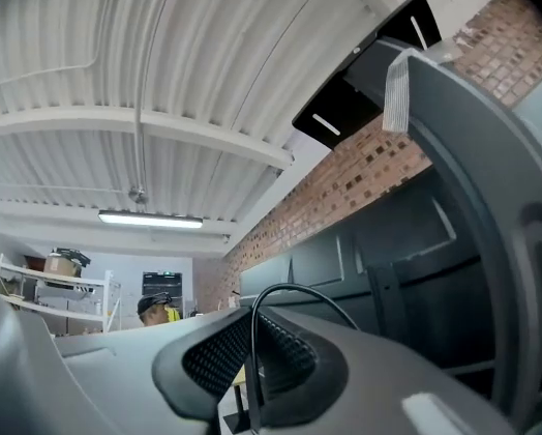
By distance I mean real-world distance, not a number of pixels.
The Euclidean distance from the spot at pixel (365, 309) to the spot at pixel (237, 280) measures 197.9 centimetres.
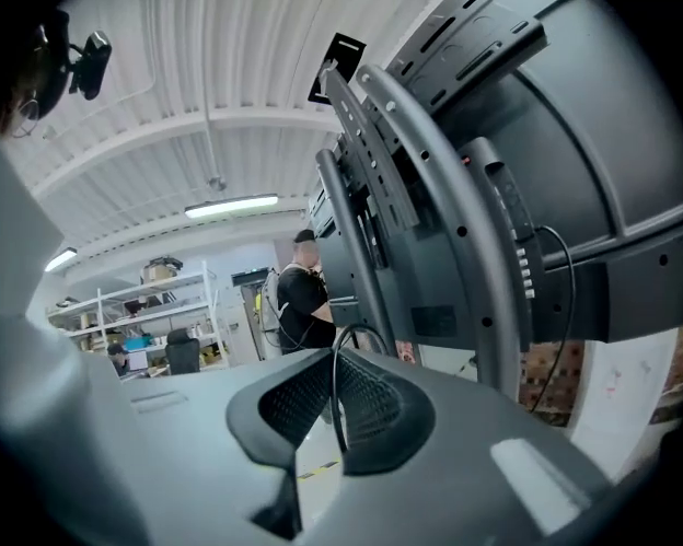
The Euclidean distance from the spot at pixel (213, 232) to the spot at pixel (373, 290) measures 310.9 centimetres.
